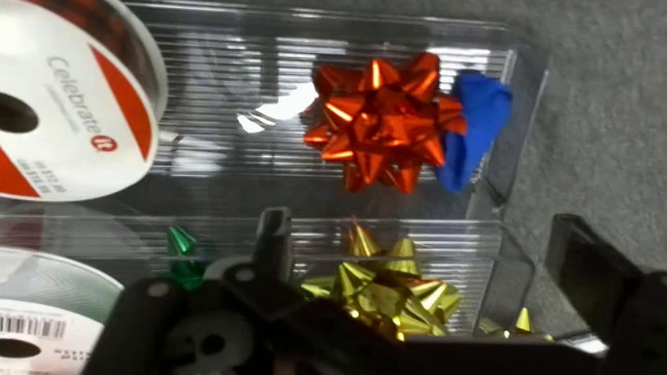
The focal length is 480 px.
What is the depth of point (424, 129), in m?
0.20
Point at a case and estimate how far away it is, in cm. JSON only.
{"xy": [308, 12], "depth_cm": 20.2}
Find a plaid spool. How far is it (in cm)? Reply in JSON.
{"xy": [43, 69], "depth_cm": 14.9}
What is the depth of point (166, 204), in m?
0.24
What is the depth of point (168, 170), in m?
0.23
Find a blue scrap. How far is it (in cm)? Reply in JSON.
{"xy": [479, 123], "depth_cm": 21.9}
